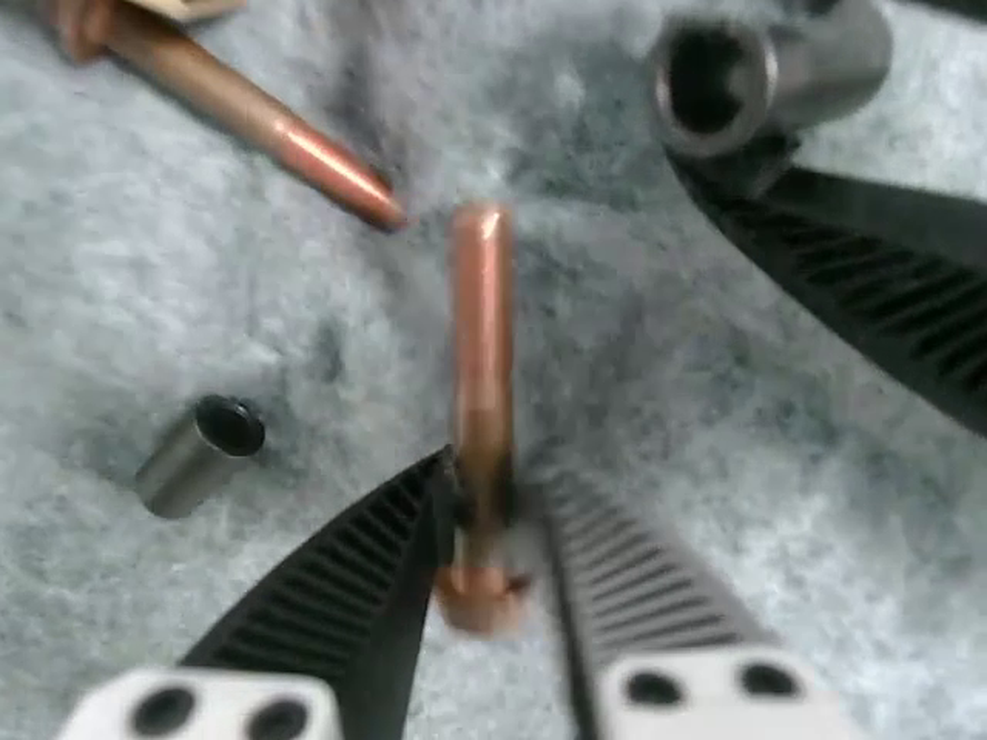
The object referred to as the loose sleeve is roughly 4 cm long.
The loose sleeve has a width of 2 cm.
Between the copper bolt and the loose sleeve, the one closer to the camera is the copper bolt.
